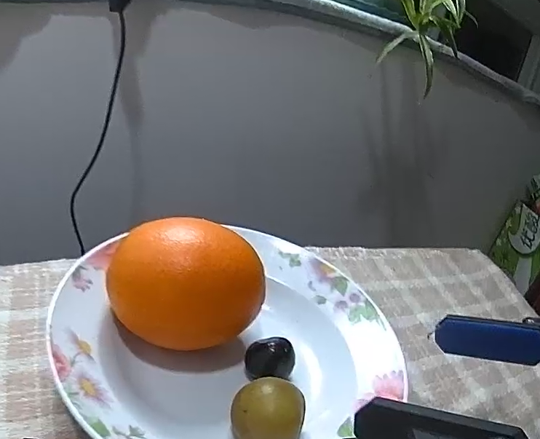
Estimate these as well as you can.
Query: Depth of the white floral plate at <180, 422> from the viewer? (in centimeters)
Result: Roughly 18.1 cm from the viewpoint.
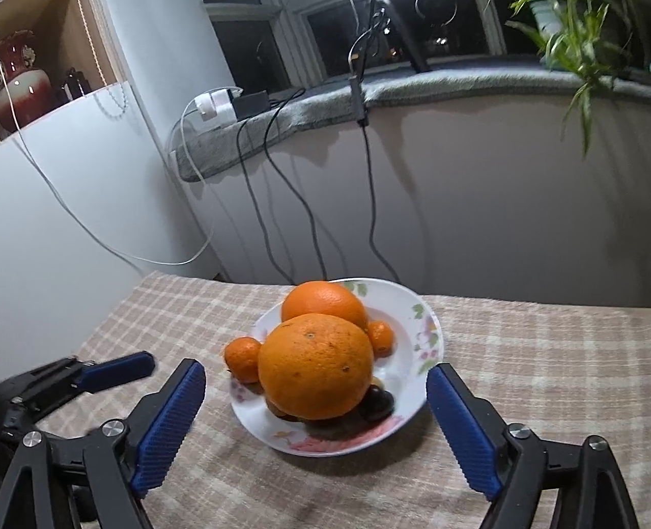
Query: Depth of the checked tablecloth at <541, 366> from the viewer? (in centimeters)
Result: Roughly 19.8 cm from the viewpoint.
